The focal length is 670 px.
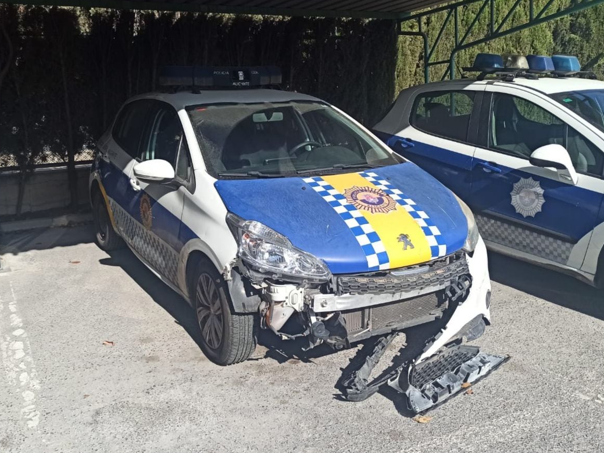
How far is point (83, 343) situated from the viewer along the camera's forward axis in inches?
182

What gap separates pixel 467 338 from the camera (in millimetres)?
4295

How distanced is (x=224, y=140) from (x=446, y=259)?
1.76 meters

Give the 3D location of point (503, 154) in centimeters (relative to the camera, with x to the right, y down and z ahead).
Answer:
(166, -60, 556)

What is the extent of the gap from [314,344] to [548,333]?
76.3 inches

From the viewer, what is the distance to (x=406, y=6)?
9182mm

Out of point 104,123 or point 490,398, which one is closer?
point 490,398

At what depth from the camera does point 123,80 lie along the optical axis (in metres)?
8.13

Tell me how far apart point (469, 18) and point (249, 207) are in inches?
337

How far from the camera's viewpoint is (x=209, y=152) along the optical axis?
458 centimetres

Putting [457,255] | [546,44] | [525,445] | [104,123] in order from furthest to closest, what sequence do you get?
1. [546,44]
2. [104,123]
3. [457,255]
4. [525,445]

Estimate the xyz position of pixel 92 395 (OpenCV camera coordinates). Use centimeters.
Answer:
(-123, 99, 393)

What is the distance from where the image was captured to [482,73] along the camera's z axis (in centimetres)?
636

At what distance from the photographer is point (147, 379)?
4128 mm

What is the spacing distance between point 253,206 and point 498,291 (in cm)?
250

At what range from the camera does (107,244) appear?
641cm

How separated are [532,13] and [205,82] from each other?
4.65m

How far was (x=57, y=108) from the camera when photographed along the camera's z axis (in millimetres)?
7819

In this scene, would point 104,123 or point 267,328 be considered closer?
point 267,328

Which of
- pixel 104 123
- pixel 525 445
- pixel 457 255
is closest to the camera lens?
pixel 525 445

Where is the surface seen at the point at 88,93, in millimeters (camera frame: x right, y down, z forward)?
(-2542, -1588, 7962)

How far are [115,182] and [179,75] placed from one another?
41.4 inches

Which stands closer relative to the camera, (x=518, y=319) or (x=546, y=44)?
(x=518, y=319)
